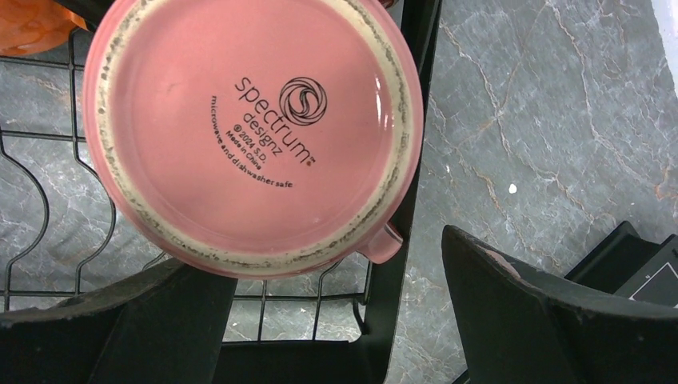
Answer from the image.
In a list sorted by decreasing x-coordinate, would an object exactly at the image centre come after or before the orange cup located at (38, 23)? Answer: before
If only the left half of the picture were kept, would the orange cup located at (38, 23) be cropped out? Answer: no
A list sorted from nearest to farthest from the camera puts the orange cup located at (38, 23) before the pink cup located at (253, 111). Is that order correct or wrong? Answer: wrong
